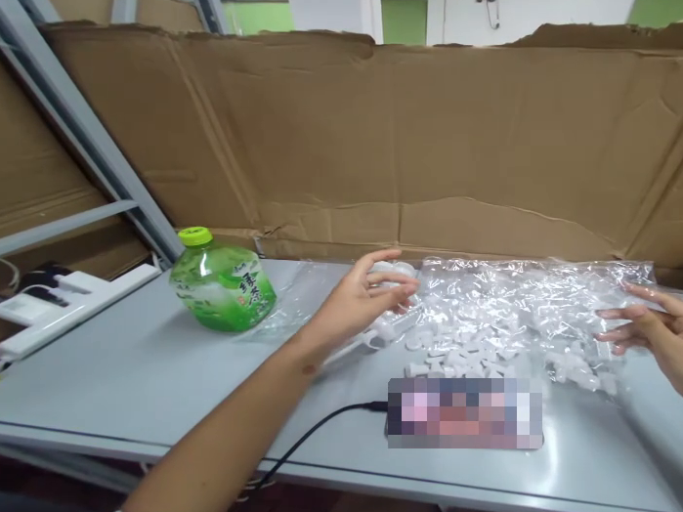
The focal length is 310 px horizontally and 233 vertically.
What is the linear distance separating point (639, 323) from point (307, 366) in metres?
0.307

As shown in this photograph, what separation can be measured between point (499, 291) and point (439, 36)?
11.579 feet

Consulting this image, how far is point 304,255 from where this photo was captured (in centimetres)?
66.6

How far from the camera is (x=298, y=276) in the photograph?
0.604 meters

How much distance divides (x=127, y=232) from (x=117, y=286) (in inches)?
6.59

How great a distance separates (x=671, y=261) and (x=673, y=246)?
4.3cm

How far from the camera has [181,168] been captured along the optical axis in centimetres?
61.8

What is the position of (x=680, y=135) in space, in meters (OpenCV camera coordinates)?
(0.432, -0.207, 0.291)

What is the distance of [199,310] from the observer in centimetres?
47.6

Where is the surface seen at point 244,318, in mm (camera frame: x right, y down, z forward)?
(-125, 112, 485)

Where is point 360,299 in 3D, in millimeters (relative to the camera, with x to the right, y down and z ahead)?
(21, 54, 301)

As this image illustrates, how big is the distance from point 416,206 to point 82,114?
52.4 centimetres

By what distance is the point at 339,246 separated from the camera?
0.630 metres

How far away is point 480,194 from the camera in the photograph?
0.476 metres

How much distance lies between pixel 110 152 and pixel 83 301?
313 mm

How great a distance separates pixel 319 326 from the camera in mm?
292

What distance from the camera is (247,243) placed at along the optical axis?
694 millimetres

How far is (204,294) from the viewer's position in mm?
442
